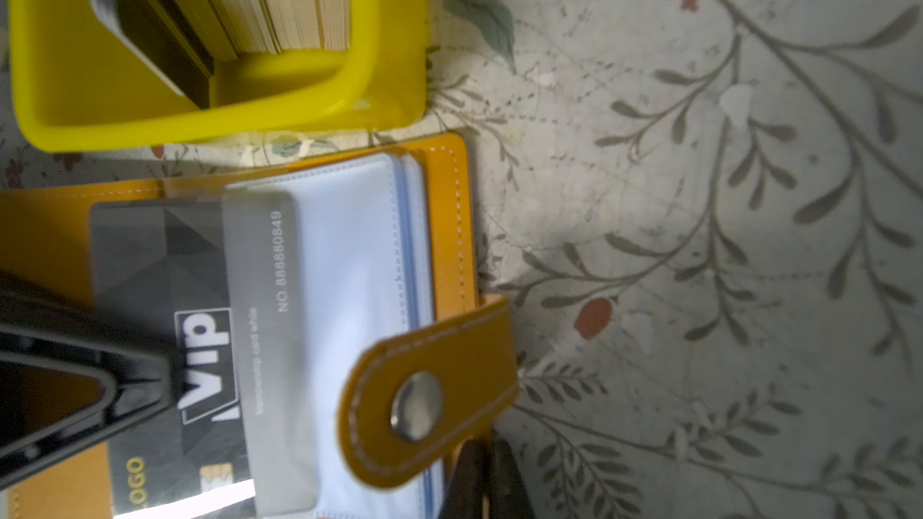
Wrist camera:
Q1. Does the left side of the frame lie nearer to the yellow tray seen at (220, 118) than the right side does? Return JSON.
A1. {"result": "yes"}

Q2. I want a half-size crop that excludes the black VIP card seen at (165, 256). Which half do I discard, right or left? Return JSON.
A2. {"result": "left"}

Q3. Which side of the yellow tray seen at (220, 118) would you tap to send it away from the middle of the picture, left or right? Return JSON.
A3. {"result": "right"}

